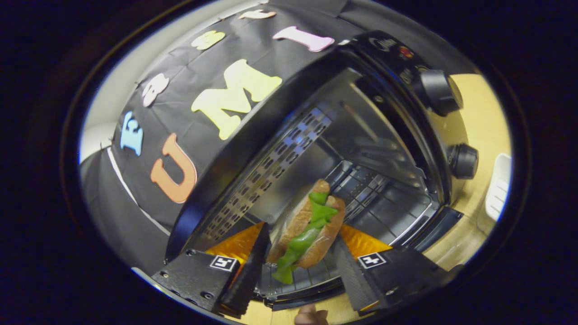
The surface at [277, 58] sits 47.7 centimeters from the camera.
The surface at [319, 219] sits 9.3 centimeters from the camera.
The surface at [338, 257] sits 7.5 centimeters from the camera.
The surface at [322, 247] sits 8.4 centimeters from the camera.
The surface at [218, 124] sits 54.2 centimeters from the camera.
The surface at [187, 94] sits 49.6 centimeters from the camera.
